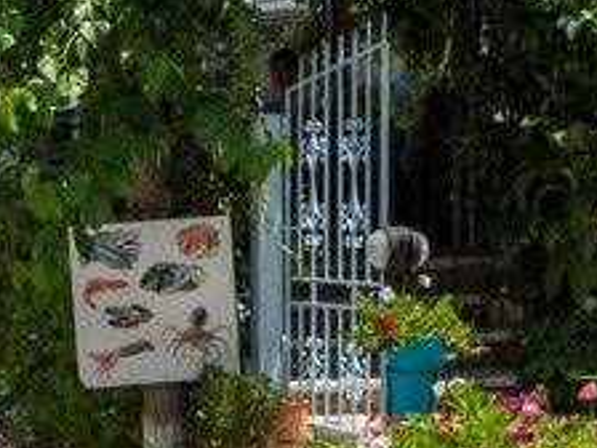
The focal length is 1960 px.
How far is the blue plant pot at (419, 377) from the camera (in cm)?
886.7
